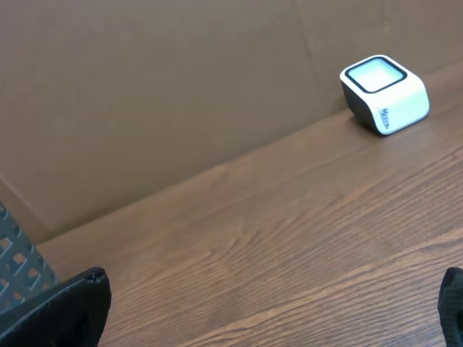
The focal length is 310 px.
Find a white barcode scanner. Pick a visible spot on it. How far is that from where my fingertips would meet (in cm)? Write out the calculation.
Where the fingertips would meet: at (265, 285), depth ≈ 9.5 cm
White barcode scanner: at (386, 95), depth ≈ 45.9 cm
Ahead = object depth − fingertip depth = 45.9 − 9.5 = 36.4 cm
Right of the fingertips ≈ 17.4 cm
Down from the fingertips ≈ -14.9 cm
Straight-line distance = √(ahead² + right² + down²) = √(36.4² + 17.4² + (-14.9)²) = 43.0 cm
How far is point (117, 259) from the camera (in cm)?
48.3
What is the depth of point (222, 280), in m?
0.355
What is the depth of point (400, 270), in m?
0.279
